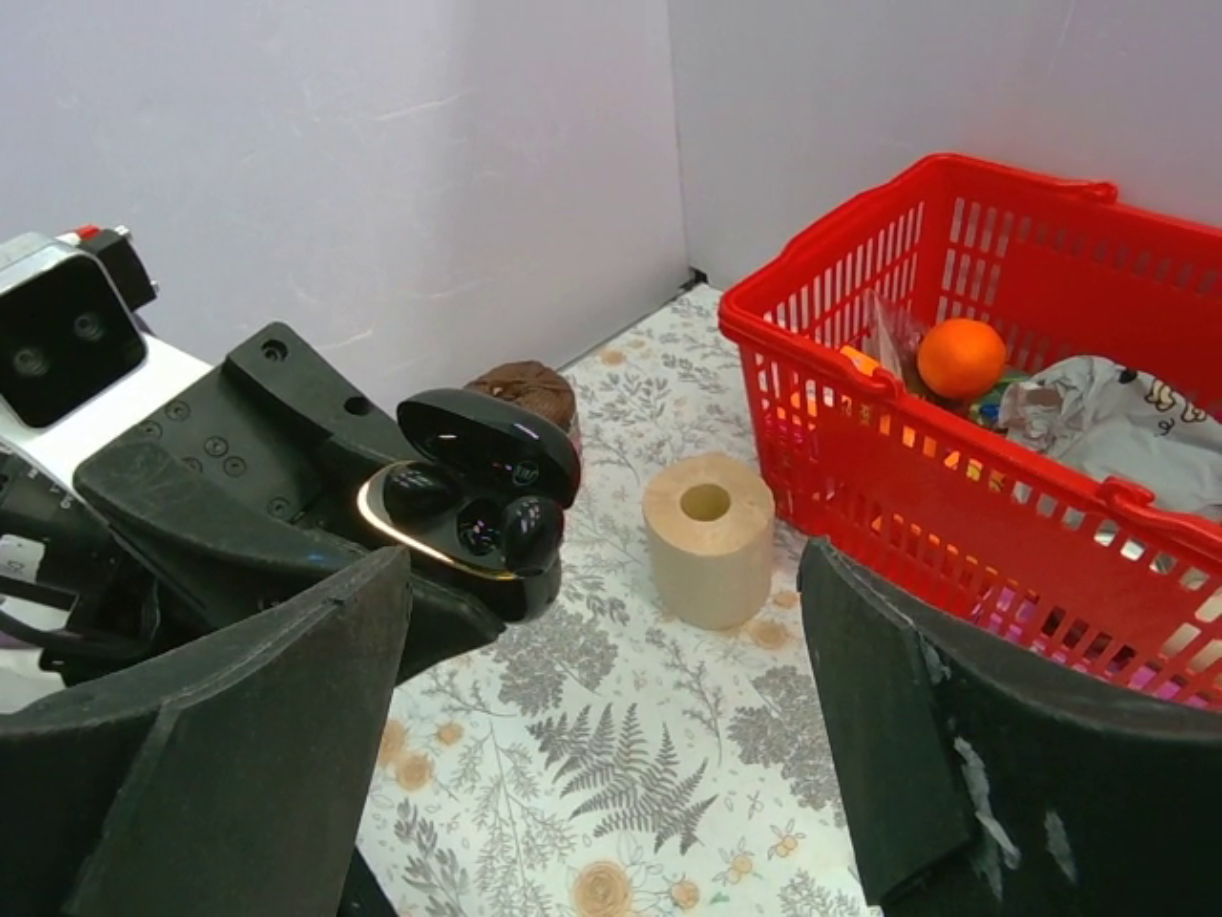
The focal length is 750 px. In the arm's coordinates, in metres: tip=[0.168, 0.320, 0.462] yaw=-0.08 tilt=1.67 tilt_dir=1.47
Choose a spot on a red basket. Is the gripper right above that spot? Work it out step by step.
Red basket: pixel (1062, 562)
Going straight down, the gripper lands: below the picture
Error right in the picture: about 0.245 m
Error up in the picture: about 0.200 m
Picture right, in the arm's axes = (cos(yaw), sin(yaw)) = (cos(-0.08), sin(-0.08)) = (0.997, -0.080)
Picture up, in the arm's axes = (-sin(yaw), cos(yaw)) = (0.080, 0.997)
Move = error right * picture right + error up * picture up = 0.245 * (0.997, -0.080) + 0.200 * (0.080, 0.997) = (0.260, 0.180) m
Target = tip + move = (0.168, 0.320) + (0.260, 0.180) = (0.428, 0.500) m
Distance to move = sqrt(0.260^2 + 0.180^2) = 0.316 m
Lined up (within 0.02 m)? 0.316 >= 0.02, so no
